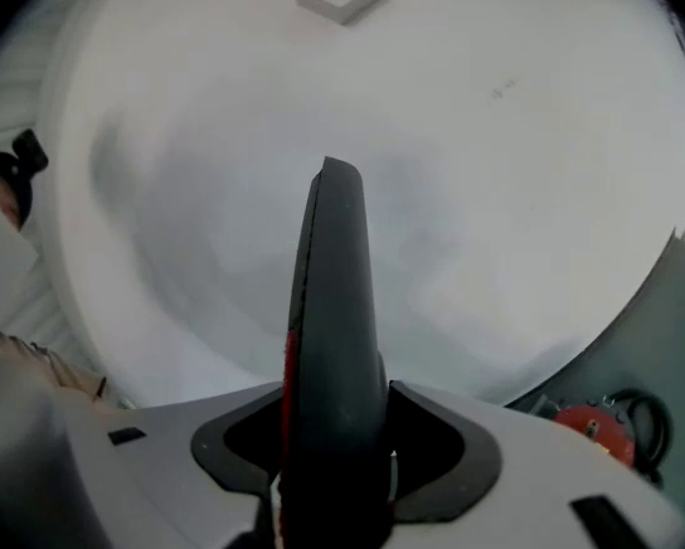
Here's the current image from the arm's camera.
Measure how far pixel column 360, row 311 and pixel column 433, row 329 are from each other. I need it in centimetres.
35.8
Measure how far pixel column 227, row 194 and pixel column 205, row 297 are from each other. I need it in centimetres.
24.3
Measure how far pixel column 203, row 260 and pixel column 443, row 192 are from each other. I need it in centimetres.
45.2
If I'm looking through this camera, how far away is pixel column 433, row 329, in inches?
15.1
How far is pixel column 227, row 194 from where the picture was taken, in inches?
11.1
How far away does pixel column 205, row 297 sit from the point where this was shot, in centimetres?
38.3
